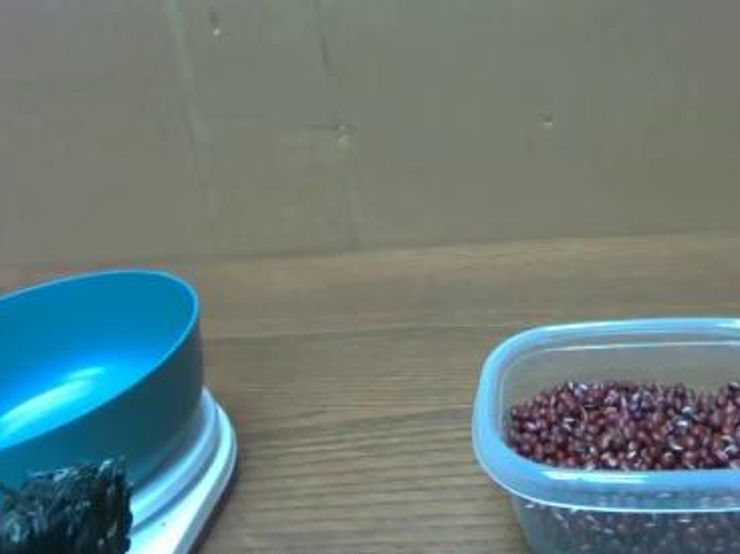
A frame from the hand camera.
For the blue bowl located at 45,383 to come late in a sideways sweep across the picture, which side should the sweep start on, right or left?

right

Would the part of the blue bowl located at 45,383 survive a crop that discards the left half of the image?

no

